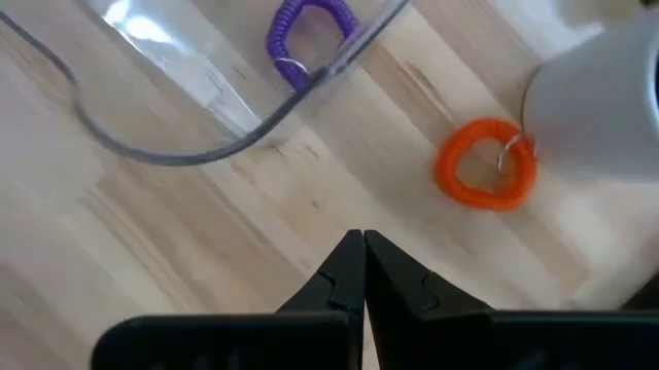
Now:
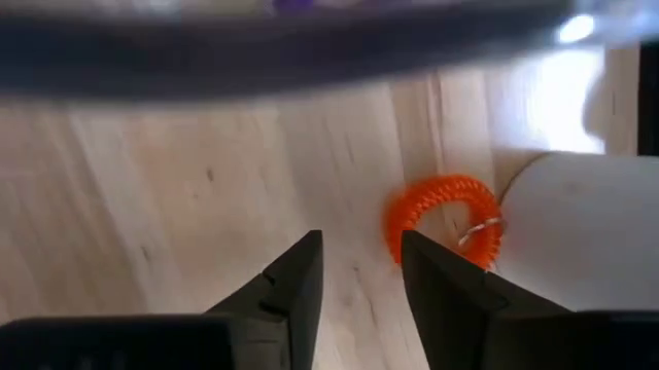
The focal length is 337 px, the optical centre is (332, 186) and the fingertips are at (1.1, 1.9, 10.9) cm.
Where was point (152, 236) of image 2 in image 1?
[302, 252]
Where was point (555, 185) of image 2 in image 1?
[558, 84]
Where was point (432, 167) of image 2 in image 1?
[449, 126]
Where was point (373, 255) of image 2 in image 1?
[440, 201]
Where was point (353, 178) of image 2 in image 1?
[396, 162]
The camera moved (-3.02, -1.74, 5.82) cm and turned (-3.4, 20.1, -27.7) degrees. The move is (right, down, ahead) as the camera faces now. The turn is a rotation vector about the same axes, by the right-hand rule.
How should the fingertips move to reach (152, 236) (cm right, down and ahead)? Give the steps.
Same point in image 1: (302, 252)
Lens distortion: small
With the camera's turn undone = (302, 252) rotated by (3.4, -20.1, 27.7) degrees = (152, 184)
Shift in y = 184 − 236 = -52 px
Pixels from centre = 184 − 186 = -2 px
Depth = (focal length × move down − pixels from centre × move ahead) ÷ shift = (337 × (-1.74) − (-2) × 5.82) ÷ (-52) = (-586.38 − (-11.64)) ÷ (-52) = -574.74 ÷ (-52) = 11.1 cm
Right of the camera = (x − centre x) × depth ÷ focal length = (152 − 332) × 11.1 ÷ 337 = -5.9 cm
Down from the camera = (y − centre y) × depth ÷ focal length = (236 − 186) × 11.1 ÷ 337 = 1.6 cm
From the fingertips = (right, down, depth) − fingertips = (-5.9, 1.6, 11.1) − (1.1, 1.9, 10.9) = (-7.0, -0.3, 0.2) cm
If I closed now, would that point be between the fingertips? no
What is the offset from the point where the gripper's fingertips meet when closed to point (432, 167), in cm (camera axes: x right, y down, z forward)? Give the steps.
Same point in image 1: (449, 126)
Lens distortion: small
With the camera's turn undone = (449, 126) rotated by (3.4, -20.1, 27.7) degrees = (349, 141)
Shift in x = 349 − 432 = -83 px
Pixels from centre = 349 − 332 = 17 px
Depth = (focal length × move right − pixels from centre × move ahead) ÷ shift = (337 × (-3.02) − 17 × 5.82) ÷ (-83) = (-1017.74 − 98.94) ÷ (-83) = -1116.68 ÷ (-83) = 13.5 cm
Right of the camera = (x − centre x) × depth ÷ focal length = (432 − 332) × 13.5 ÷ 337 = 4.0 cm
Down from the camera = (y − centre y) × depth ÷ focal length = (167 − 186) × 13.5 ÷ 337 = -0.8 cm
From the fingertips = (right, down, depth) − fingertips = (4.0, -0.8, 13.5) − (1.1, 1.9, 10.9) = (2.9, -2.7, 2.6) cm
If I closed now, would that point be between the fingertips? no
